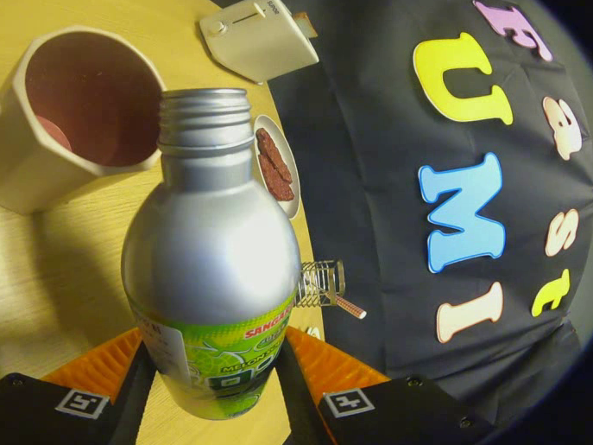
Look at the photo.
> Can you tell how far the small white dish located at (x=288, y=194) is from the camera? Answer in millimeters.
approx. 519 mm
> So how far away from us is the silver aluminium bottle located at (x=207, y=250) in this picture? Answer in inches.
approx. 2.8 in
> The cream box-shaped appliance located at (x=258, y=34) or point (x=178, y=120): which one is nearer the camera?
point (x=178, y=120)
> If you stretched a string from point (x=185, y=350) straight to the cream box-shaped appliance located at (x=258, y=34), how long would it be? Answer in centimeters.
approx. 48.8 cm
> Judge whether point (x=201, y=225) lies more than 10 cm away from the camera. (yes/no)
no
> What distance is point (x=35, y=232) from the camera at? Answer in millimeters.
approx. 134 mm
